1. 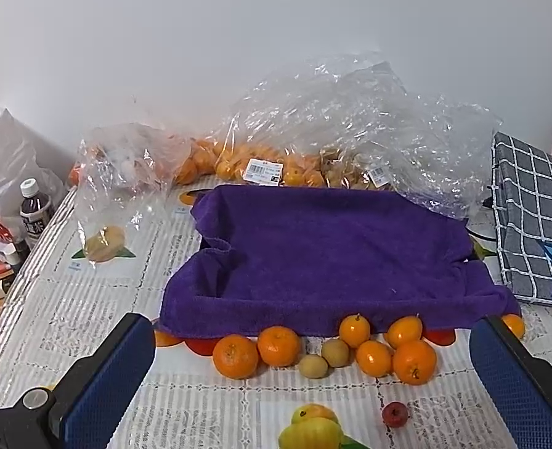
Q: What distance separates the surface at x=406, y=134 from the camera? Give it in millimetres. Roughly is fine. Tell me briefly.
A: The camera is 534 millimetres from the surface at x=406, y=134.
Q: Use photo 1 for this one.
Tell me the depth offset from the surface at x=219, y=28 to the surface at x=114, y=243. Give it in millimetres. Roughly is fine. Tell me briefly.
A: Approximately -97 millimetres.
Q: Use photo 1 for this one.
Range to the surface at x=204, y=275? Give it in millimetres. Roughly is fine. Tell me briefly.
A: 397 millimetres.
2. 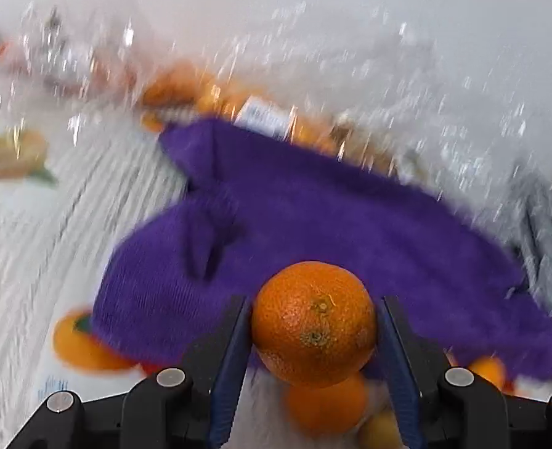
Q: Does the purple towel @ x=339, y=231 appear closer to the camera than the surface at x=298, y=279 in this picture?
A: no
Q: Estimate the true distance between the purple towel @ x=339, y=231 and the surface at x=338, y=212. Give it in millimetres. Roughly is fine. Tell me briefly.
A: Around 30 millimetres.
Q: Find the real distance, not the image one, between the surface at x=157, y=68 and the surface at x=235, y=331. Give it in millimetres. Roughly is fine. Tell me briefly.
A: Around 325 millimetres, point to point.
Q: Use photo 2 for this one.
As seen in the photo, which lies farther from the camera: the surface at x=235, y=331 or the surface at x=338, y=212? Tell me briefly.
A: The farther one is the surface at x=338, y=212.
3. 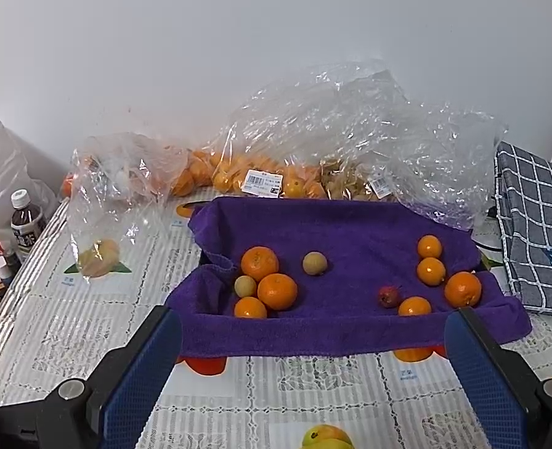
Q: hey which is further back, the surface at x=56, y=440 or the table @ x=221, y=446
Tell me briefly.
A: My answer is the table @ x=221, y=446.
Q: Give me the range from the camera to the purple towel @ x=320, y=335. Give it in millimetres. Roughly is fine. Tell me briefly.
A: About 338 millimetres.
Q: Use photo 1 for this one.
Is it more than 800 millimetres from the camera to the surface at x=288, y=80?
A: no
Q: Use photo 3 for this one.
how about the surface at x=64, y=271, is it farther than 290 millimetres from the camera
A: yes
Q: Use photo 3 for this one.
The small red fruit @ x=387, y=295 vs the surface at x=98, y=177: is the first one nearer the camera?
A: yes
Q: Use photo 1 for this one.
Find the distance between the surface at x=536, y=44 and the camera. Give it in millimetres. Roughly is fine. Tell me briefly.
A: Roughly 539 millimetres from the viewpoint.
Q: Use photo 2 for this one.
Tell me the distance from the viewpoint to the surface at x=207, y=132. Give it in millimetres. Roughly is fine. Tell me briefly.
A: Estimated at 297 millimetres.
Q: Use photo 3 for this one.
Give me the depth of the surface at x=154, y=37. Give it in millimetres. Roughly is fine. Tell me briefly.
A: The camera is 538 millimetres from the surface at x=154, y=37.
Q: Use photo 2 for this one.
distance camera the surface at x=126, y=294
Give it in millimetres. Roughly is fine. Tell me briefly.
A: Approximately 170 millimetres.
